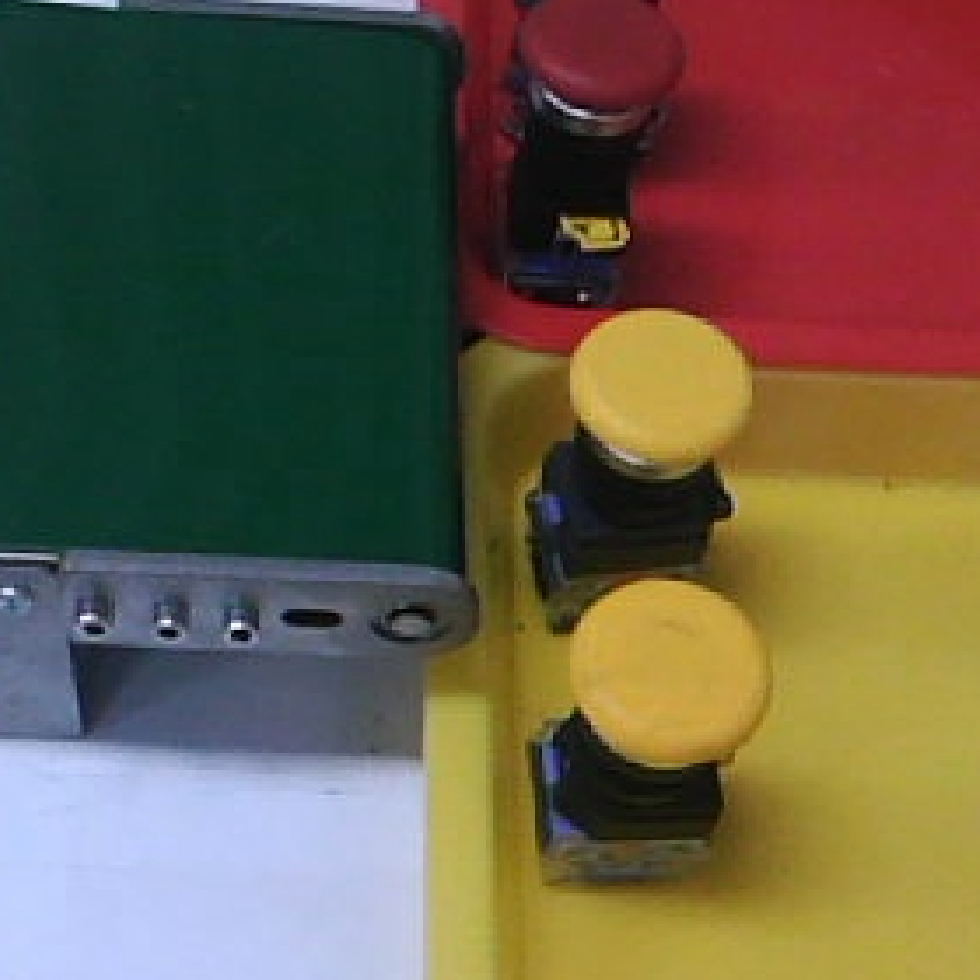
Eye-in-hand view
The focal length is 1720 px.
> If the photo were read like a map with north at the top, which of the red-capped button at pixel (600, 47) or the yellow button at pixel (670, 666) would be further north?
the red-capped button
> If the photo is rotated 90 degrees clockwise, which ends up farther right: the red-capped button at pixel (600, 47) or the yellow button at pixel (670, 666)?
the red-capped button
